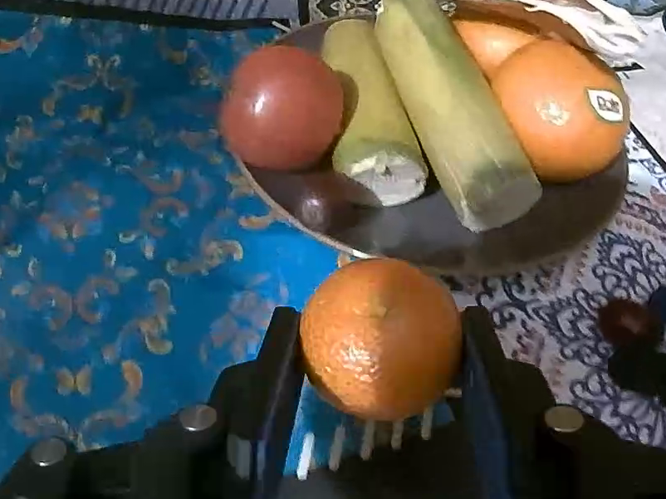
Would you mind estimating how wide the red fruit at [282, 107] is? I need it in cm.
About 4.4 centimeters across.
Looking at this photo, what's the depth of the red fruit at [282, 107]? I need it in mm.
The depth is 180 millimeters.
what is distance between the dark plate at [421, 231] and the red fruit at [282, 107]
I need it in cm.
Roughly 7.3 centimeters in a straight line.
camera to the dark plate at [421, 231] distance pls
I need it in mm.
203 millimeters from the camera.
